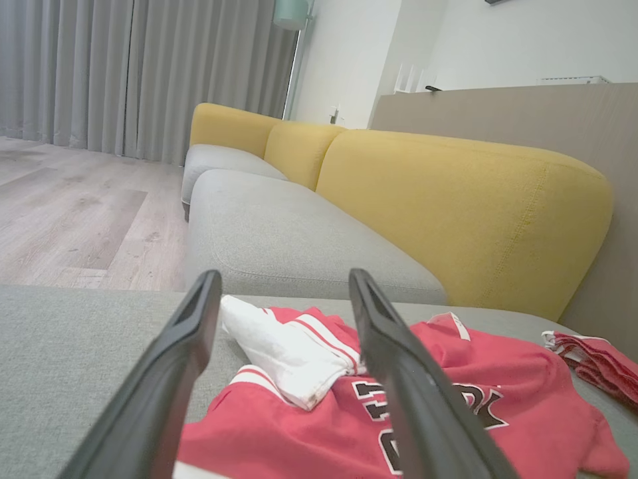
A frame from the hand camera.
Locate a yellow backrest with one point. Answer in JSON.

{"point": [454, 199]}

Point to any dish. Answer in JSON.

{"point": null}

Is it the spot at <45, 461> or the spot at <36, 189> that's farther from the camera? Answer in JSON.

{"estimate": "spot at <36, 189>"}

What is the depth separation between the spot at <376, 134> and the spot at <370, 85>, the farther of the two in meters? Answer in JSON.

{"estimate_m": 0.58}

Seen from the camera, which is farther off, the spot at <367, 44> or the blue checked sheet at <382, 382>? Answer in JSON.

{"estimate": null}

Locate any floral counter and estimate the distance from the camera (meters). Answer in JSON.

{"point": null, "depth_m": null}

